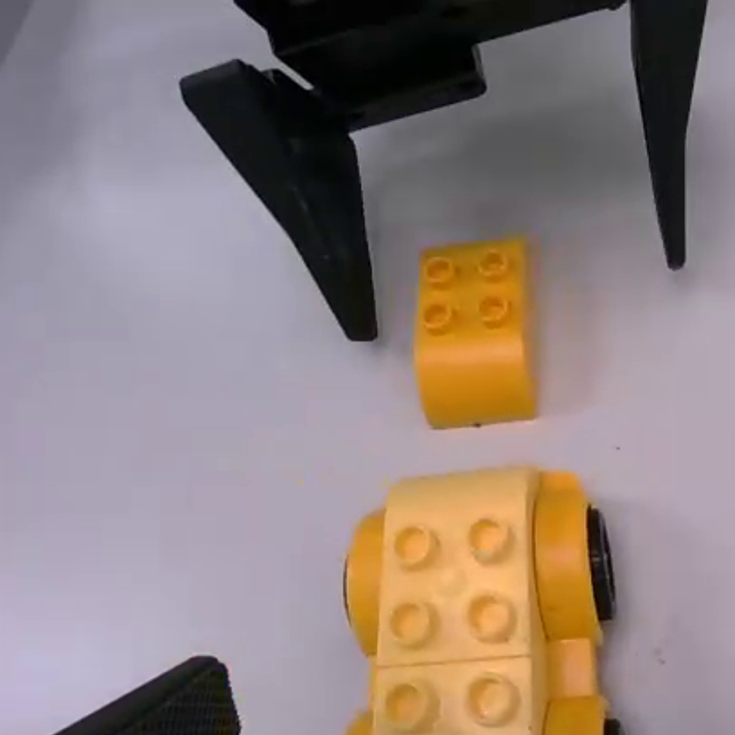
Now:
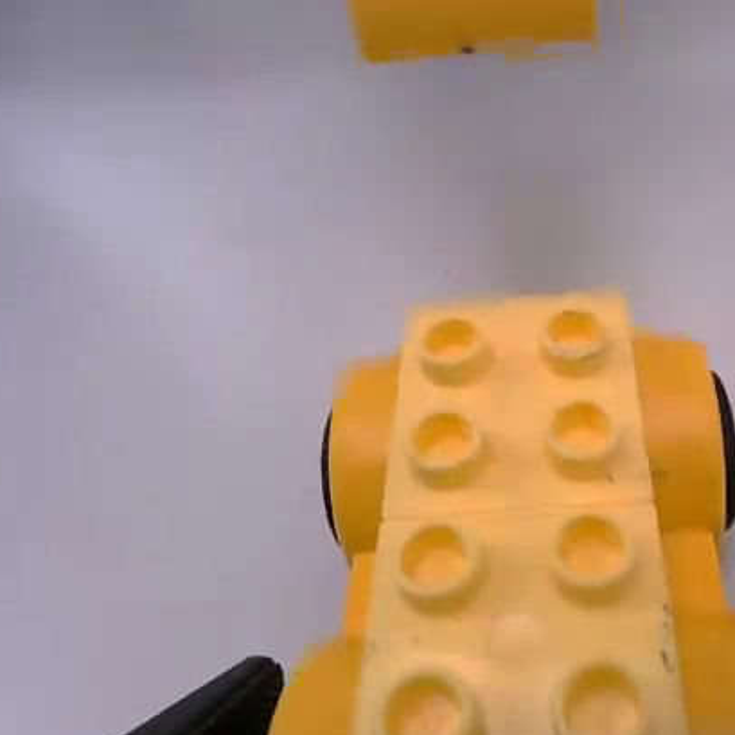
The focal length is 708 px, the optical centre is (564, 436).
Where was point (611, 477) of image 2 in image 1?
[507, 639]
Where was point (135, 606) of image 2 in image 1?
[236, 665]
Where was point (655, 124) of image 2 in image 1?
[593, 194]
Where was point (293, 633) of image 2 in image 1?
[338, 683]
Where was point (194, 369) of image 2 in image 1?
[245, 471]
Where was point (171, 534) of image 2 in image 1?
[250, 611]
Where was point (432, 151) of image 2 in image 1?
[405, 236]
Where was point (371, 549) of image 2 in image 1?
[375, 655]
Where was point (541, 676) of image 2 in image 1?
out of view
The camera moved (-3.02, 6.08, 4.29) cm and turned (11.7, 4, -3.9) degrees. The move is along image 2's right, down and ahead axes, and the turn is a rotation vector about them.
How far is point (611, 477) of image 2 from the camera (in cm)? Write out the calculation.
Match in image 1: (507, 639)
Lens distortion: small
With the camera's turn undone = (507, 639) rotated by (-11.7, -4, 3.9) degrees = (429, 804)
Shift in y = 804 - 477 = 327 px
Pixels from centre = 804 - 436 = 368 px
Depth = (focal length * move down - pixels from centre * move ahead) / shift = (708 * 6.08 - 368 * 4.29) / 327 = (4304.64 - 1578.72) / 327 = 2725.92 / 327 = 8.3 cm
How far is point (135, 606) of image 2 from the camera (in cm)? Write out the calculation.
Match in image 1: (236, 665)
Lens distortion: small
With the camera's turn undone = (236, 665) rotated by (-11.7, -4, 3.9) degrees = (117, 823)
Shift in y = 823 - 606 = 217 px
Pixels from centre = 823 - 436 = 387 px
Depth = (focal length * move down - pixels from centre * move ahead) / shift = (708 * 6.08 - 387 * 4.29) / 217 = (4304.64 - 1660.23) / 217 = 2644.41 / 217 = 12.2 cm
